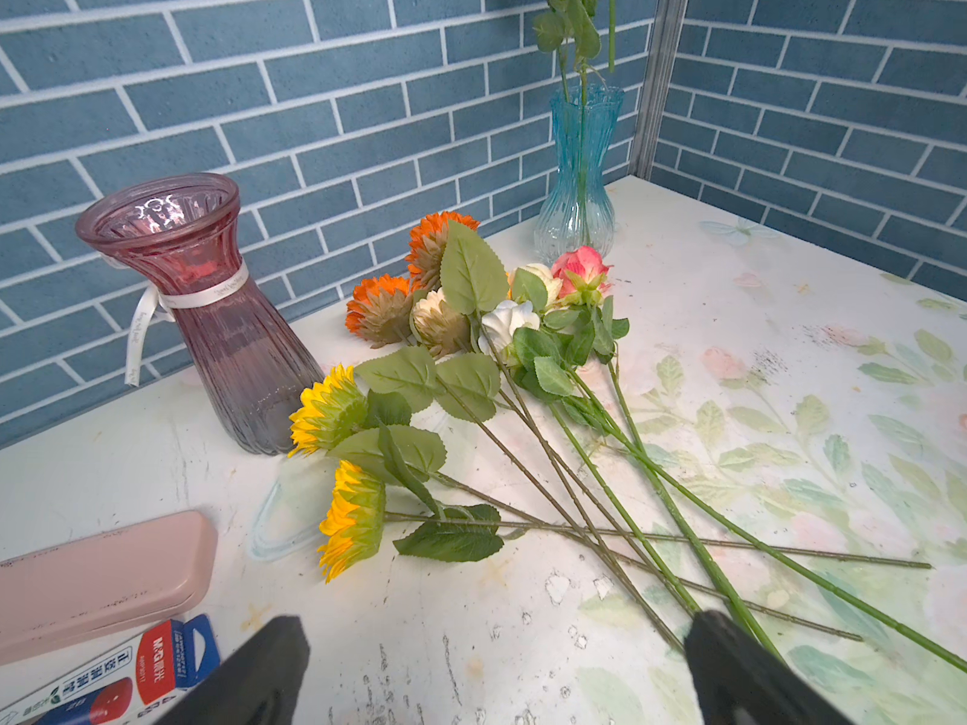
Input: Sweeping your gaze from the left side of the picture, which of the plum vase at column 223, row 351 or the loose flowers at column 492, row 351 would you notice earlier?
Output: the plum vase
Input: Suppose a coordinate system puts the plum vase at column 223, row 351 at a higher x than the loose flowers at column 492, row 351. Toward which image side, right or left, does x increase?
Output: left
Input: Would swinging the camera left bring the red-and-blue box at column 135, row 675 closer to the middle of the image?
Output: yes
